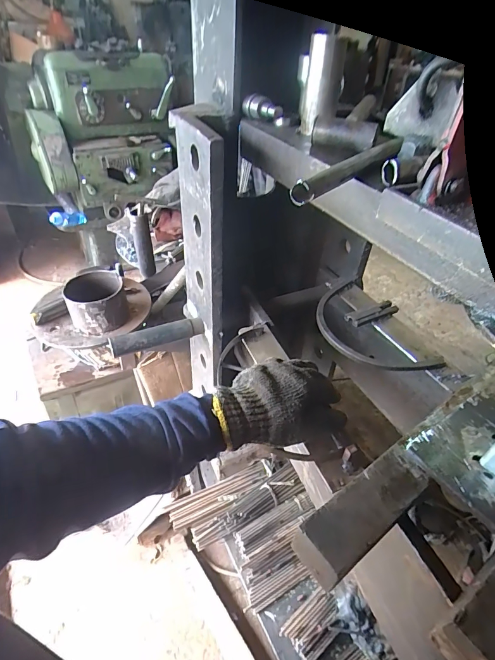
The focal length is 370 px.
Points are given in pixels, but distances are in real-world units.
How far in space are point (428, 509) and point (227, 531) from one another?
2.808ft

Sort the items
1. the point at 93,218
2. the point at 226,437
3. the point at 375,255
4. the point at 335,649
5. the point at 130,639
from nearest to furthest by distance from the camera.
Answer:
the point at 226,437 < the point at 335,649 < the point at 130,639 < the point at 93,218 < the point at 375,255

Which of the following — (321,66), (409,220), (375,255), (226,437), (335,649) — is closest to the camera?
(409,220)

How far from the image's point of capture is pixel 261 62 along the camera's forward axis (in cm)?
49.9

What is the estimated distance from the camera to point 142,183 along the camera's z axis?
2111 mm

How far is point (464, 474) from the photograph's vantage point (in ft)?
1.19

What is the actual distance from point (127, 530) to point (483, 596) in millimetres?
1247

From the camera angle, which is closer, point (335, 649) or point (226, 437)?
point (226, 437)

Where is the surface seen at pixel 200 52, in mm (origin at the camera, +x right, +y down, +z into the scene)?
(-72, -422, 561)

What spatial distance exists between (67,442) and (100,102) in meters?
2.04

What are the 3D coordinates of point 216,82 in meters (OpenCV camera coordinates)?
(-0.045, -0.351, 0.523)

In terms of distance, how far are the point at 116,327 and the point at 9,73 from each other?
1.83 metres

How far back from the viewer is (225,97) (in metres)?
0.52

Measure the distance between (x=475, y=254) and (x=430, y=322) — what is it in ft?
6.91

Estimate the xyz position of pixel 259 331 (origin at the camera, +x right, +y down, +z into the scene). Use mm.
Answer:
(19, 2, 574)

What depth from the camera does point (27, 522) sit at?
0.933 ft

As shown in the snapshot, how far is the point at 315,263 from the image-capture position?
0.74m

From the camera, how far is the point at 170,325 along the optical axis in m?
0.63

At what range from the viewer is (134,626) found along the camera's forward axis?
3.547 ft

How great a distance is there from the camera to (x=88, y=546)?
1.24m

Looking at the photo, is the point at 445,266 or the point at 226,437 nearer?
the point at 445,266

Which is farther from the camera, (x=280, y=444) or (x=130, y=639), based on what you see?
(x=130, y=639)

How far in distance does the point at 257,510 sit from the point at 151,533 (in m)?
0.55
